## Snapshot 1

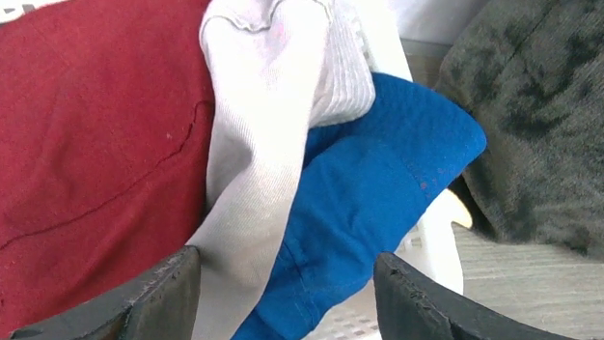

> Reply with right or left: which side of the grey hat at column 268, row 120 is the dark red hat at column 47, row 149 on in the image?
left
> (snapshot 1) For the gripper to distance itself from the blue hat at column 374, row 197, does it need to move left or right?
left
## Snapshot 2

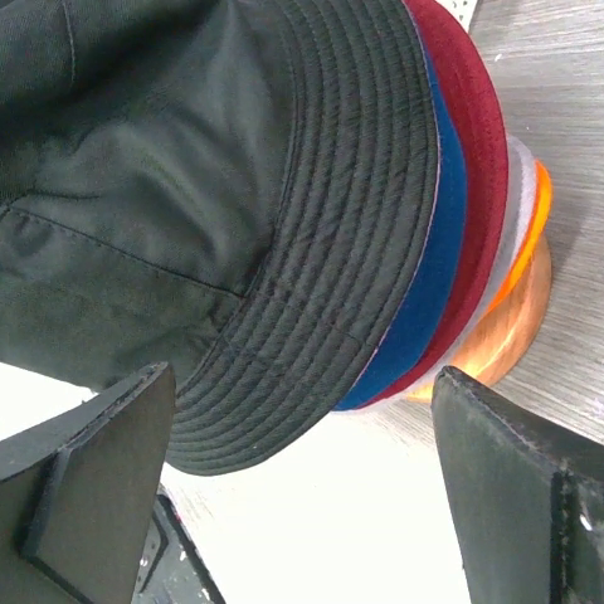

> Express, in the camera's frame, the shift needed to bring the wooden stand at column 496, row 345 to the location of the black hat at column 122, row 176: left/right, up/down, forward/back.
left 16.8 centimeters / up 6.5 centimeters / back 12.6 centimeters
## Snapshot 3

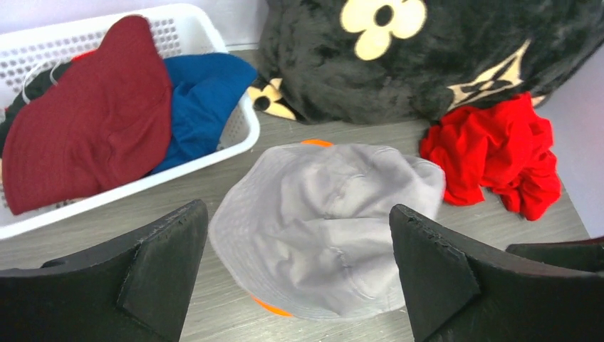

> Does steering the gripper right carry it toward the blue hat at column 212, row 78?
no
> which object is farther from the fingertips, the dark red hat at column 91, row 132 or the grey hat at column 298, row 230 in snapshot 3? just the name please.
the dark red hat
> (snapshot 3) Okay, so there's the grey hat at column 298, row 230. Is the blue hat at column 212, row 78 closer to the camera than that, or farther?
farther
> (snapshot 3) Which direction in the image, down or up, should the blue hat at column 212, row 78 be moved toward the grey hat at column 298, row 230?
down
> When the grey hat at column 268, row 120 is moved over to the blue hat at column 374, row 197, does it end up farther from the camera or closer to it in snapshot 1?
farther
